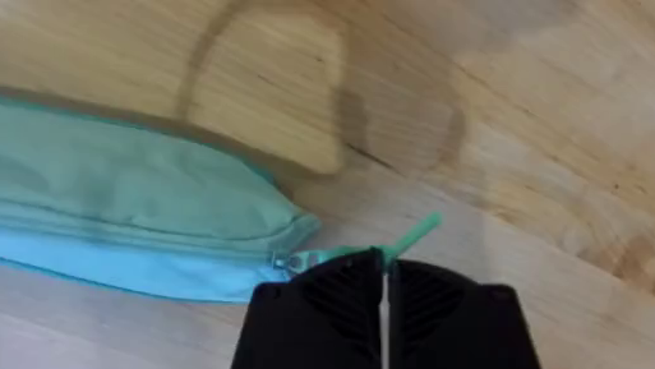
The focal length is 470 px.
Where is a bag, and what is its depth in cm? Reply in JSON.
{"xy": [107, 203], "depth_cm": 22.7}
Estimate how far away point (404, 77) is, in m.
0.25
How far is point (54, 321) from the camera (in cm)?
27.9
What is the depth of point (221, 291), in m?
0.25
